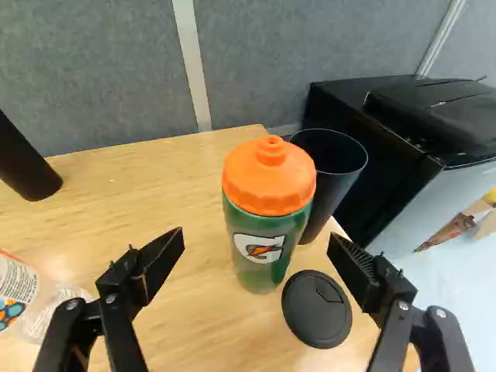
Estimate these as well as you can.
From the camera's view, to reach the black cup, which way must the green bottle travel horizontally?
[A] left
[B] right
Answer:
[B]
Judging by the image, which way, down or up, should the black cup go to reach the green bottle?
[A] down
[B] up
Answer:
[A]
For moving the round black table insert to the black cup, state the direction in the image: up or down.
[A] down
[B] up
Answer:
[B]
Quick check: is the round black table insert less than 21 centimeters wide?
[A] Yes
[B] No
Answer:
[A]
